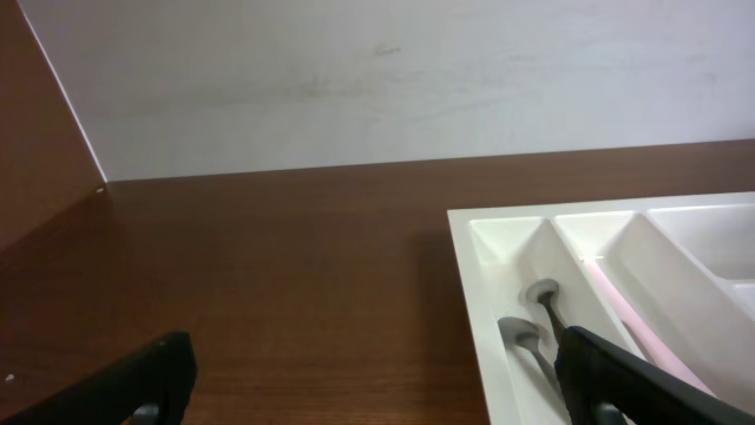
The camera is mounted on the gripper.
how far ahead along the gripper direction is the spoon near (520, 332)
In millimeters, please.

Approximately 149 millimeters.

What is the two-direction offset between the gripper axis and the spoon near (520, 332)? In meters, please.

The gripper should go 0.108 meters to the right and 0.136 meters down.

